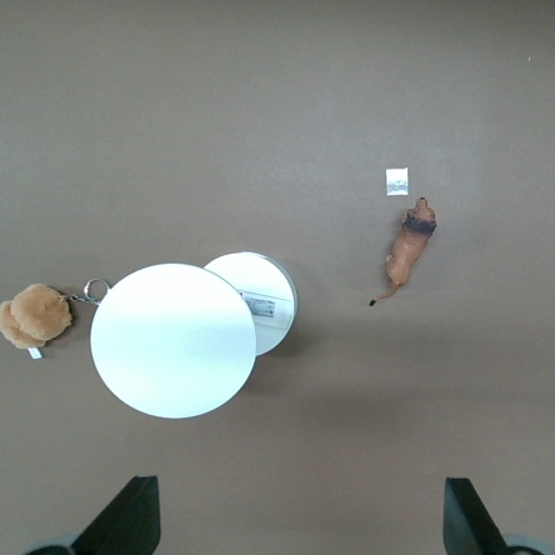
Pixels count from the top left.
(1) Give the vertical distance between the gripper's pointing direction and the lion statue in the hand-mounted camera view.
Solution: 94 millimetres up
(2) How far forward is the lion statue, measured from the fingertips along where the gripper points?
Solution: Around 348 millimetres
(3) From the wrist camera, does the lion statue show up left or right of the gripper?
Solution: Right
